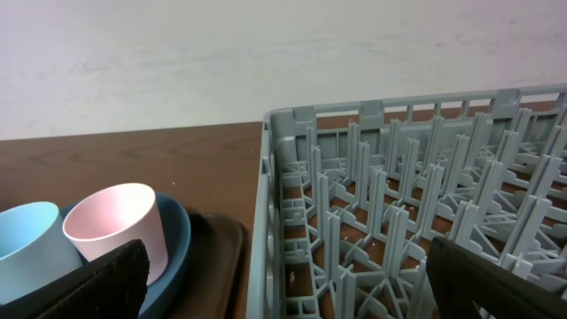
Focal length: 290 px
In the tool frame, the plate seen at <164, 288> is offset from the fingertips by 0.094 meters to the left, 0.119 meters down and 0.093 meters forward.
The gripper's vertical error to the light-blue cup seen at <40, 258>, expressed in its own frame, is 0.099 meters down.
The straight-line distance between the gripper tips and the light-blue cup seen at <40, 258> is 0.243 meters.
